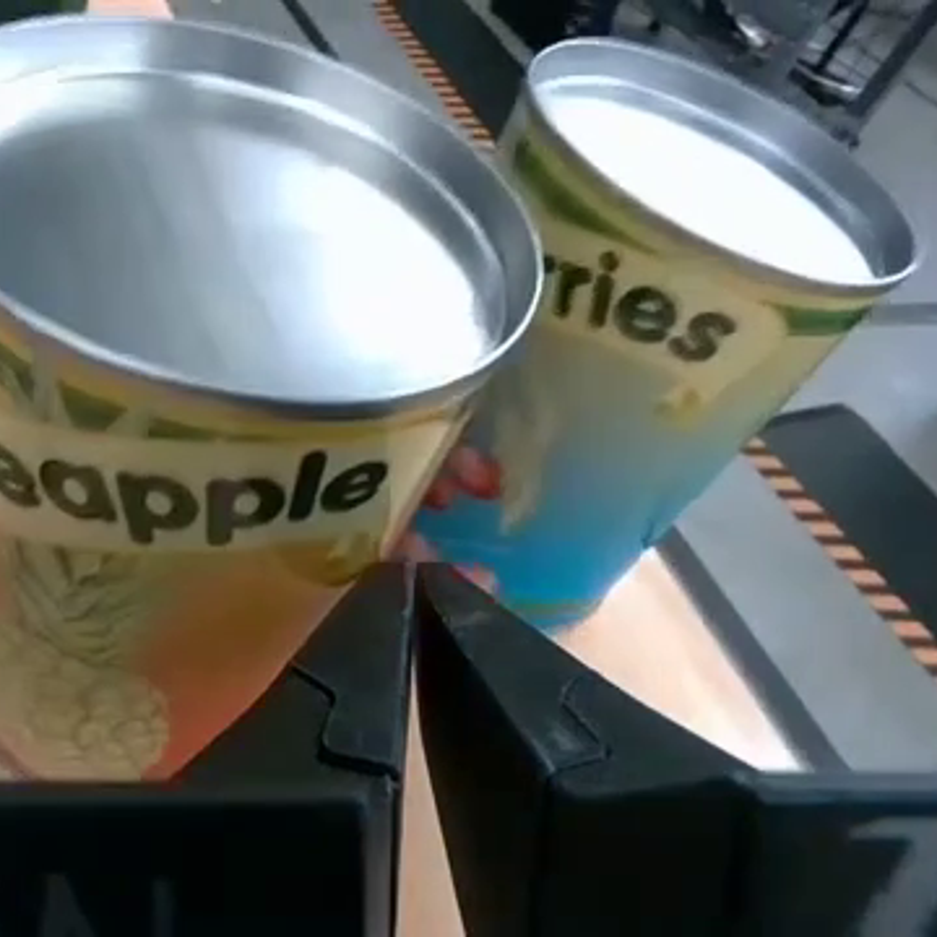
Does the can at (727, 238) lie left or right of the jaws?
That's right.
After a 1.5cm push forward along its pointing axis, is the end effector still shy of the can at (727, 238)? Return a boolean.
True
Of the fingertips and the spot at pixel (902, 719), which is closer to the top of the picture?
The fingertips are closer to the top edge than the spot at pixel (902, 719).
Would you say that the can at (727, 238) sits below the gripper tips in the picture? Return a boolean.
False.
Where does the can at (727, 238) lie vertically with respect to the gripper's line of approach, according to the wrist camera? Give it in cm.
4cm up.
